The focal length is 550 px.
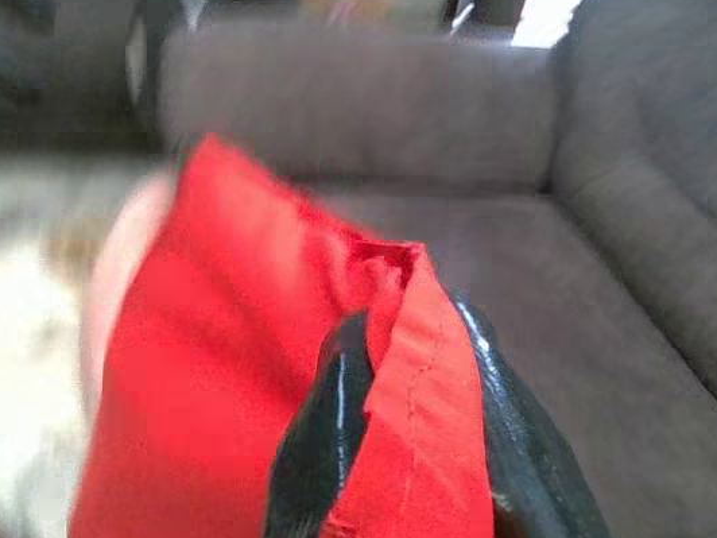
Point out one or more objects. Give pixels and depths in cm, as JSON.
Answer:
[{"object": "pinched red cloth", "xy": [411, 430], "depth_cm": 5.9}]

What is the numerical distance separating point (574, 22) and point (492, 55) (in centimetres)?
12.9

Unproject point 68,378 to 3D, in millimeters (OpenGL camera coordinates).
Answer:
(-493, -185, -925)

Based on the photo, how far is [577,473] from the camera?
0.064 m

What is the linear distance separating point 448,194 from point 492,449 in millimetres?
714

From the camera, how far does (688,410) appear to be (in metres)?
0.525

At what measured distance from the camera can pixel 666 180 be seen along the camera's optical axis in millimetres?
618

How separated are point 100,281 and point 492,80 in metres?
0.621

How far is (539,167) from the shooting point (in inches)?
30.92

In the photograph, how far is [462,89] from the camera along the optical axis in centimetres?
76.6

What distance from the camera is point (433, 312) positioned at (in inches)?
2.88

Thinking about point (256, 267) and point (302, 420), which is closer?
point (302, 420)

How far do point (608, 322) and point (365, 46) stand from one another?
487 mm

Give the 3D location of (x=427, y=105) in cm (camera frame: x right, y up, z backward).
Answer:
(9.5, 22.5, -75.1)

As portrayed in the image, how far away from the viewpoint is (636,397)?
520mm

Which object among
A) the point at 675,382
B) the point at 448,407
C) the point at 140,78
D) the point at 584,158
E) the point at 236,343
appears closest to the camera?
the point at 448,407

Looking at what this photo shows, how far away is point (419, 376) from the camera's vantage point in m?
0.064

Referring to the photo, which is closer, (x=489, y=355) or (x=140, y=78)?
(x=489, y=355)
